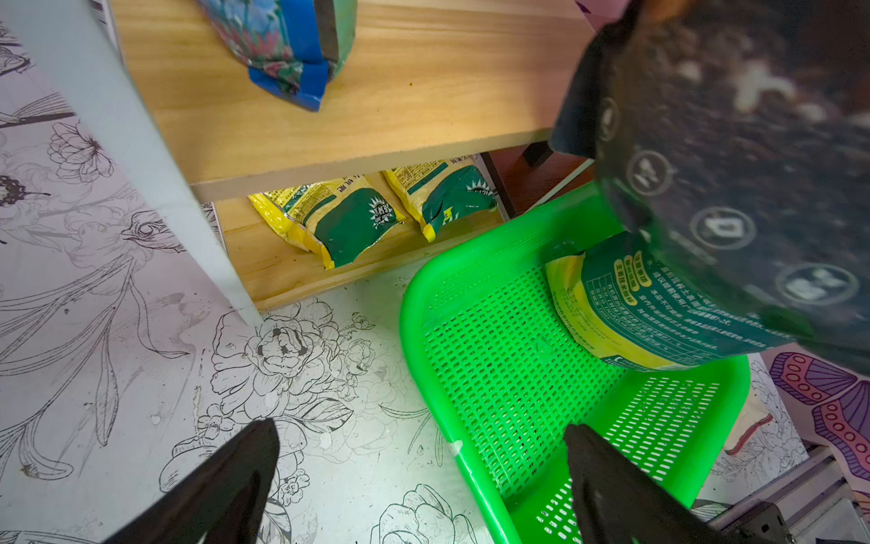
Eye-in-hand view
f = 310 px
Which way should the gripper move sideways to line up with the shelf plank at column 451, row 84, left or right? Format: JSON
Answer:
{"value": "right"}
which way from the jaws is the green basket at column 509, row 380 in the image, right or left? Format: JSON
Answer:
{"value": "right"}
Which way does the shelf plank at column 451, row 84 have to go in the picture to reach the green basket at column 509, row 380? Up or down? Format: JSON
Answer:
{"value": "down"}
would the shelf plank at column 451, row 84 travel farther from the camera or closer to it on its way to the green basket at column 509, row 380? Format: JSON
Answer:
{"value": "farther"}
